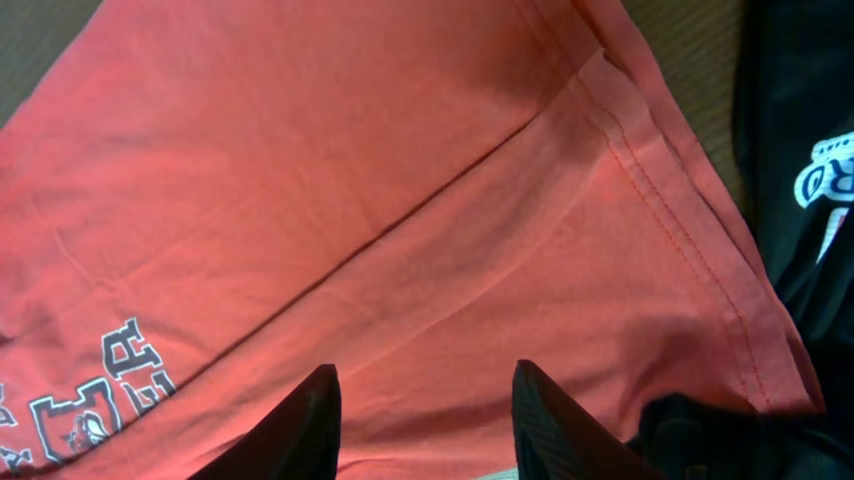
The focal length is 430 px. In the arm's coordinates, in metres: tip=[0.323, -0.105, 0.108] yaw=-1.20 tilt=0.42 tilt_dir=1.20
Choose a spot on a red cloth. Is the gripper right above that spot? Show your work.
Red cloth: at (390, 188)
Going straight down, the gripper lands at: (502, 276)
Error right in the image ≈ -0.057 m
Error up in the image ≈ 0.040 m
Image right, in the arm's axes = (cos(yaw), sin(yaw)) = (cos(-1.20), sin(-1.20)) = (0.362, -0.932)
Image up, in the arm's axes = (-sin(yaw), cos(yaw)) = (0.932, 0.362)
Move = error right × image right + error up × image up = -0.057 × (0.362, -0.932) + 0.040 × (0.932, 0.362) = (0.017, 0.068) m
New position = tip + move = (0.323, -0.105) + (0.017, 0.068) = (0.340, -0.037) m
Distance to move = √(0.017² + 0.068²) = 0.070 m
Lined up (within 0.02 m)? 0.070 ≥ 0.02, so no
